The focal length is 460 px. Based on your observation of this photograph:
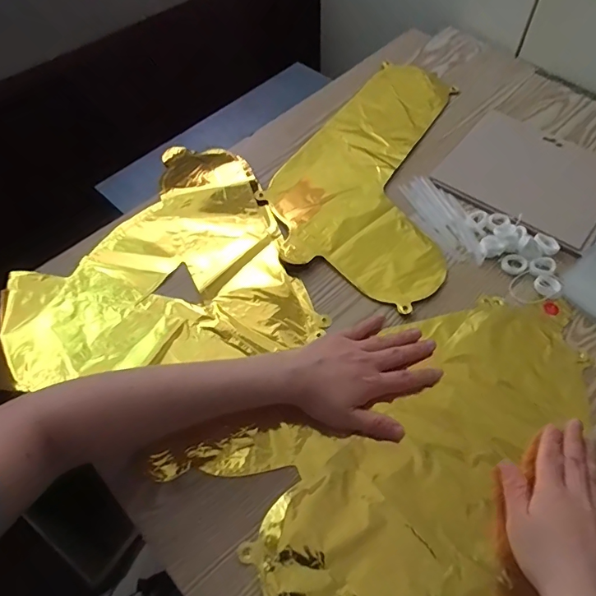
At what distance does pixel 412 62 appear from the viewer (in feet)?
2.445

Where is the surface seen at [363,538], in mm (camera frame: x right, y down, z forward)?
(53, 195, 375)

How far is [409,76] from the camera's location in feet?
2.321

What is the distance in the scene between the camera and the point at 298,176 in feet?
1.963

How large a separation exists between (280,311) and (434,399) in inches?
7.01

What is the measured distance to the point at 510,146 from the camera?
62.6cm

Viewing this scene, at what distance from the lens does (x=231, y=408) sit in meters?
0.402

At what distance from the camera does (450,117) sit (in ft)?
2.165

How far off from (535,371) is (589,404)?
52 millimetres

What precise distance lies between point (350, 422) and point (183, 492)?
0.157 m

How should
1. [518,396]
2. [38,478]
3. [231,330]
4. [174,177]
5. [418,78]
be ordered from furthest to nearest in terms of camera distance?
[418,78], [174,177], [231,330], [518,396], [38,478]

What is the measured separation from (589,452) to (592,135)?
0.455 meters

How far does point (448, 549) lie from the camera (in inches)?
14.57

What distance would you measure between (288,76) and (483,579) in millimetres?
714

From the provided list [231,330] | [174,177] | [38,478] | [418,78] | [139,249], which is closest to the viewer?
[38,478]

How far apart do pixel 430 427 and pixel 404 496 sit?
67mm

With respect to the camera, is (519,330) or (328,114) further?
(328,114)

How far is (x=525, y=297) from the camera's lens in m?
0.495

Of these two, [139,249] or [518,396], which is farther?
[139,249]

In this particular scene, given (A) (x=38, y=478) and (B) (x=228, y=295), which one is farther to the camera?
(B) (x=228, y=295)

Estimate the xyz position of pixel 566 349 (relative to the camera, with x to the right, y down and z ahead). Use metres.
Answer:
(0.268, 0.052, 0.460)

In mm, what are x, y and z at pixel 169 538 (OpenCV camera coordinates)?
(-105, 198, 380)

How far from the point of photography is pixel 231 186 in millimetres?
590
